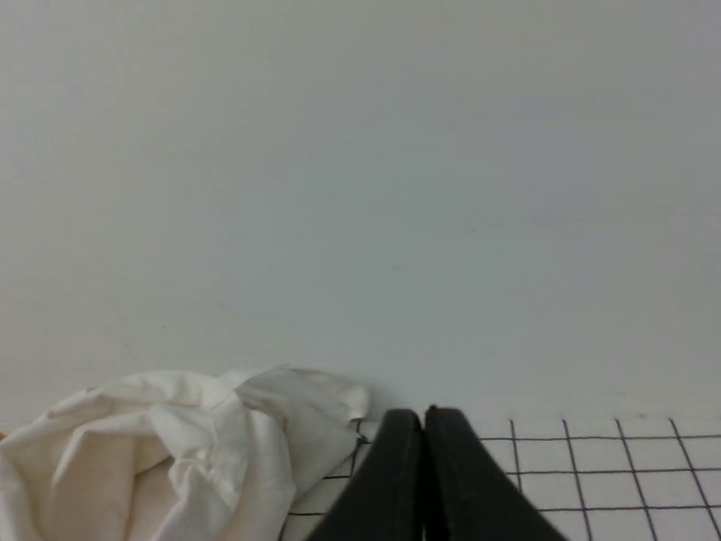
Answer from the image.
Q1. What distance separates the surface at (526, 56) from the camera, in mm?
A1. About 465 millimetres from the camera.

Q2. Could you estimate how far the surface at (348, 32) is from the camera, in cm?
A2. About 47.2 centimetres.

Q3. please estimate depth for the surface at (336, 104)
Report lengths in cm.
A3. Depth: 50.0 centimetres.

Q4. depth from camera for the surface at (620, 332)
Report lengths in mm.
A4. Somewhere near 570 millimetres.

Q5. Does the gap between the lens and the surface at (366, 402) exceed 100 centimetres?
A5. Nope

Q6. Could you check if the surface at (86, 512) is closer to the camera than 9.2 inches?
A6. Nope

